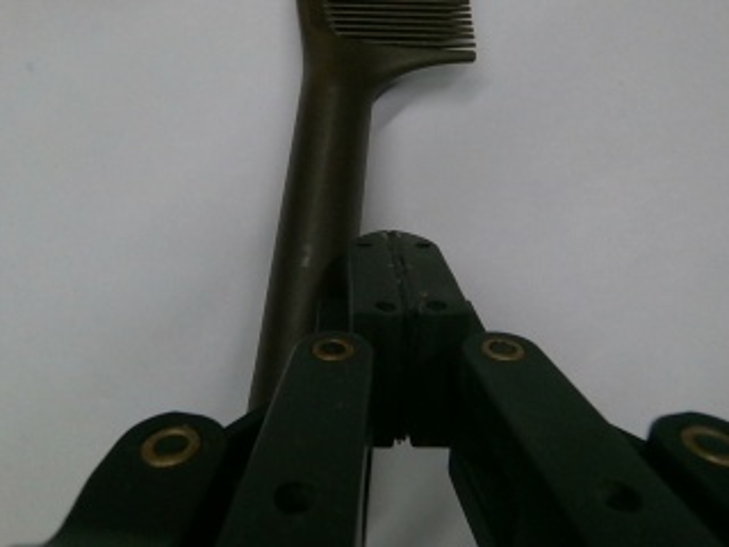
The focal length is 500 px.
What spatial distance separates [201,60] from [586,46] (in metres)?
0.110

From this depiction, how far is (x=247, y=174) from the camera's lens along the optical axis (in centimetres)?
13.0

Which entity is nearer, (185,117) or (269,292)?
(269,292)

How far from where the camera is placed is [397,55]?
121mm

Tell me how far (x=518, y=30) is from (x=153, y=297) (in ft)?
0.406

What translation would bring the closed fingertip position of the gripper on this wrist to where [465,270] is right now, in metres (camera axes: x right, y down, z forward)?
(0.016, -0.003, 0.007)

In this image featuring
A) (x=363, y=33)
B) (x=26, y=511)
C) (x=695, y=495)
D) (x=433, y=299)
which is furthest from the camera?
(x=363, y=33)

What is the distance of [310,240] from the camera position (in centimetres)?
9.7

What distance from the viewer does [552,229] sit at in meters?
0.121

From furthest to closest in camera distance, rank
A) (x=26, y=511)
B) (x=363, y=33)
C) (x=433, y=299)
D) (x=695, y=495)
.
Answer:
1. (x=363, y=33)
2. (x=26, y=511)
3. (x=433, y=299)
4. (x=695, y=495)

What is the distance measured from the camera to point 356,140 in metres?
0.107

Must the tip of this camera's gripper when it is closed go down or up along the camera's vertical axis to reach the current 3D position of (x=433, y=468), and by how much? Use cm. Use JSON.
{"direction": "down", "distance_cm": 3.9}

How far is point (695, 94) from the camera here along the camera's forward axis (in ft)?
0.433

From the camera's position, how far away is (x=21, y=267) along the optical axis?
0.408 feet

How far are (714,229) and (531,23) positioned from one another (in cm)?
7.4

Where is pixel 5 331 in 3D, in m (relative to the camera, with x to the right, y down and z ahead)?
(-0.088, 0.014, 0.119)

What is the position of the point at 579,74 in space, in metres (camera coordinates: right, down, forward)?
(0.059, -0.055, 0.136)

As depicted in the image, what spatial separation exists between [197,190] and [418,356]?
0.270 feet

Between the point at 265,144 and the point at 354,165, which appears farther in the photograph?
the point at 265,144

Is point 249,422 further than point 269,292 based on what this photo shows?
No

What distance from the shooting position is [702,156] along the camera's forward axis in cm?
12.6

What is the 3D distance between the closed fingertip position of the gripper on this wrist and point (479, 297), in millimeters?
20

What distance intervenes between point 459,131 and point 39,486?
0.131m

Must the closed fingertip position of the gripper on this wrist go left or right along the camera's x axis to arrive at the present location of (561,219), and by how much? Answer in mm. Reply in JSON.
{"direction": "right", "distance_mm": 41}

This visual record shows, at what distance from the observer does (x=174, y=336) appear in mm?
117

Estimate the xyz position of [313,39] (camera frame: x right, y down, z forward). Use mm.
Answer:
(-13, -58, 123)

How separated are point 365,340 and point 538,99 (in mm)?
97
